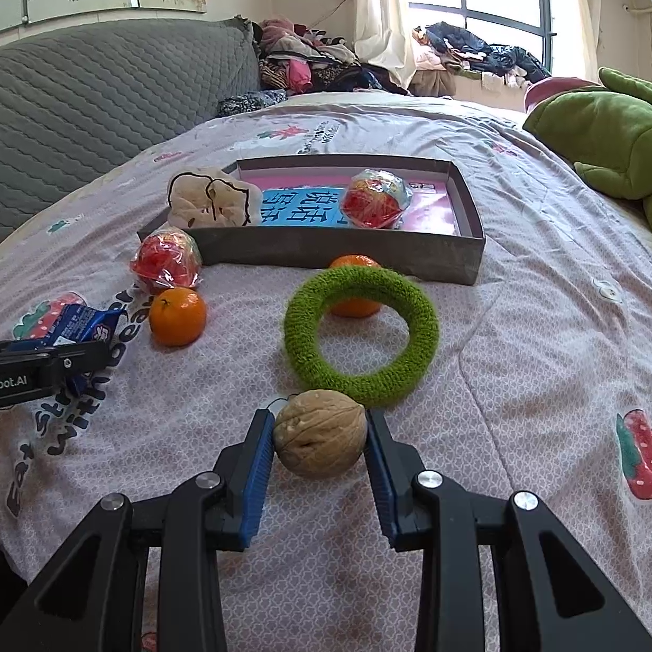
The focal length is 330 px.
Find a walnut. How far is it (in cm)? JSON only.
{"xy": [320, 432], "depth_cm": 10.0}
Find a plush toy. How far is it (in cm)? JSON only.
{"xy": [210, 197], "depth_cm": 28.2}
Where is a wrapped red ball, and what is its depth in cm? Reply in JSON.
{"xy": [376, 200], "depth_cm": 23.7}
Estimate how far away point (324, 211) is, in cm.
30.9
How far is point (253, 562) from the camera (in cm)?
10.3
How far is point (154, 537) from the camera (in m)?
0.059
